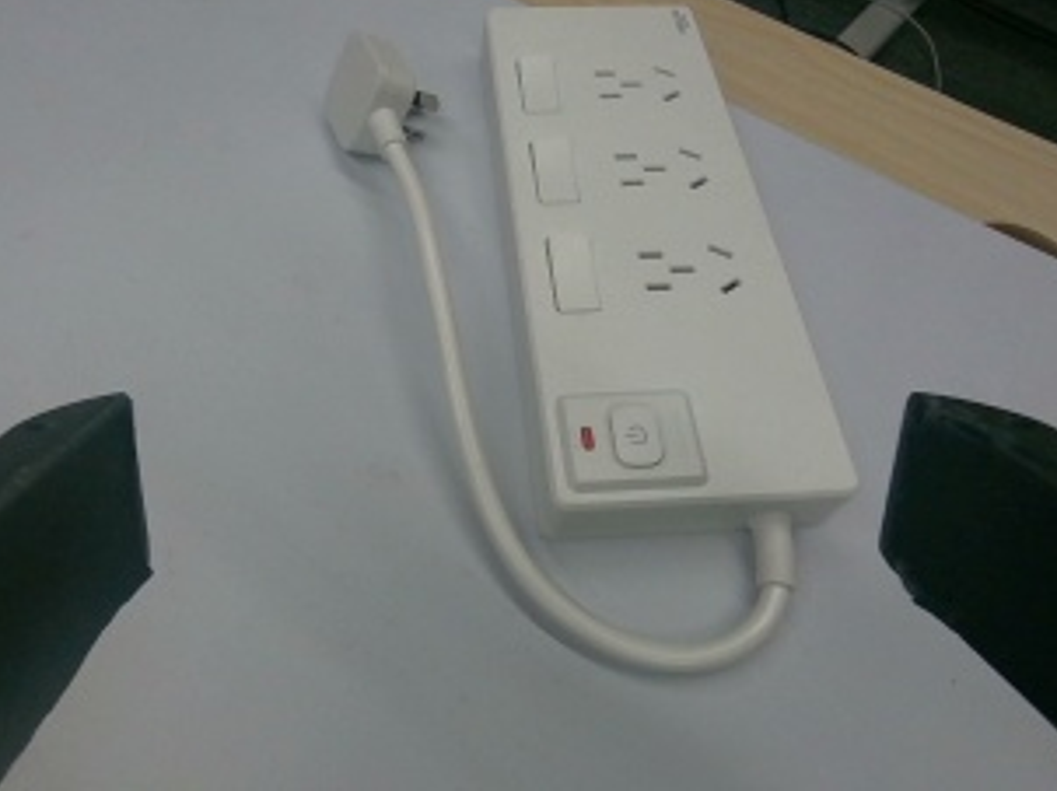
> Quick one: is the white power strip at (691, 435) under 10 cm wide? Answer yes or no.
yes
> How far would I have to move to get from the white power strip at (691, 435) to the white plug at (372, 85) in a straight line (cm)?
16.4 cm
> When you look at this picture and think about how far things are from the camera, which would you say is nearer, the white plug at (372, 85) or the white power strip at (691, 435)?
the white power strip
